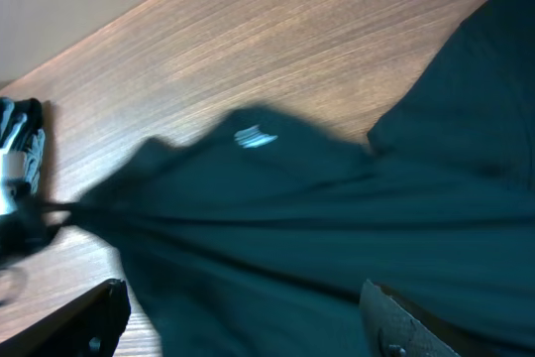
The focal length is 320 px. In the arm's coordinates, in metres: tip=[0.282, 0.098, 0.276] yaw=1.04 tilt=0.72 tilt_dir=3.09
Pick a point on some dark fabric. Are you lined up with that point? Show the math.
Dark fabric: at (254, 231)
Going straight down, the gripper lands at: (342, 257)
Offset right in the picture ≈ -0.105 m
Offset up in the picture ≈ 0.029 m
Picture right, in the arm's axes = (cos(yaw), sin(yaw)) = (cos(1.04), sin(1.04)) = (0.506, 0.862)
Picture up, in the arm's axes = (-sin(yaw), cos(yaw)) = (-0.862, 0.506)
Move = offset right × picture right + offset up × picture up = -0.105 × (0.506, 0.862) + 0.029 × (-0.862, 0.506) = (-0.078, -0.076) m
Goal = tip + move = (0.282, 0.098) + (-0.078, -0.076) = (0.204, 0.022) m
Distance to move = √((-0.078)² + (-0.076)²) = 0.109 m
Lined up (within 0.02 m)? 0.109 ≥ 0.02, so no
